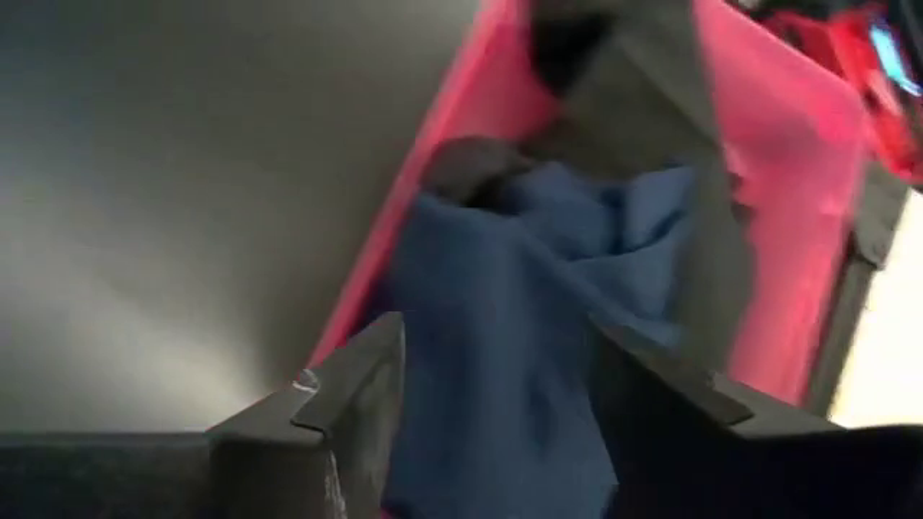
Which way is the navy towel located at 505,289 from the fingertips, left or right, and how far in centimetres?
0.3cm right.

What's the approach distance from the fingertips to the navy towel located at 505,289?
(A) 6.1cm
(B) 12.7cm
(C) 1.4cm
(D) 2.9cm
(D) 2.9cm

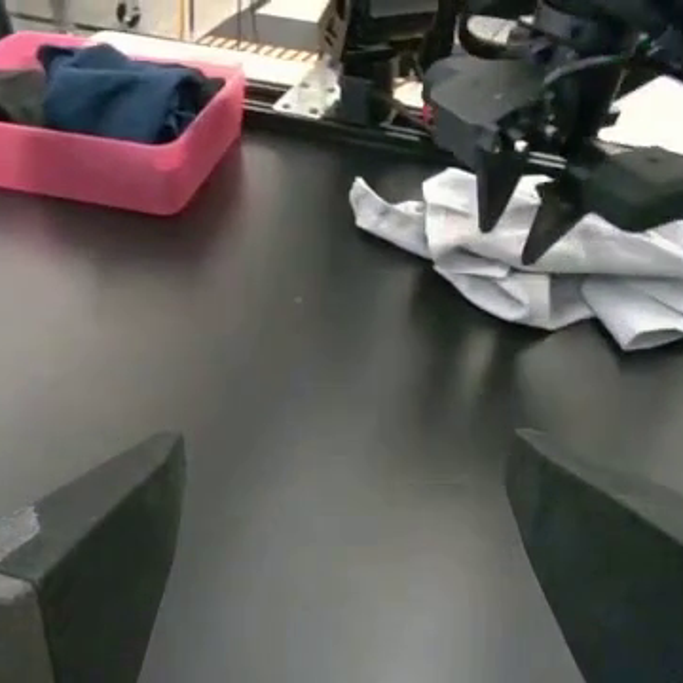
Which way is the crumpled light grey towel located at 549,262 from the fingertips, left or right, and how far?
(A) 16.4cm right
(B) 16.4cm left
(A) 16.4cm right

What's the approach distance from the fingertips to the crumpled light grey towel located at 549,262?
(A) 228.4cm
(B) 118.3cm
(C) 31.7cm
(D) 61.2cm
(C) 31.7cm

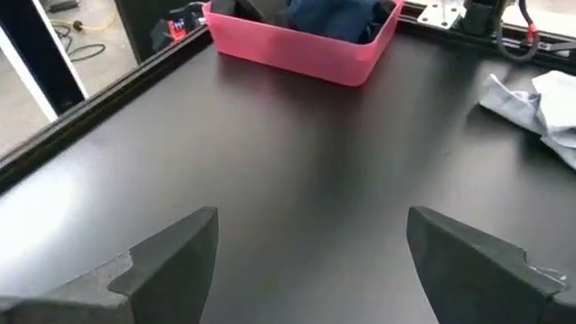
Which way is the navy towel located at 339,9 from the fingertips, left or right, and how far?
(A) 6.1cm right
(B) 6.1cm left
(A) 6.1cm right

What's the approach distance from the fingertips to the navy towel located at 339,9?
(A) 38.5cm
(B) 75.3cm
(A) 38.5cm

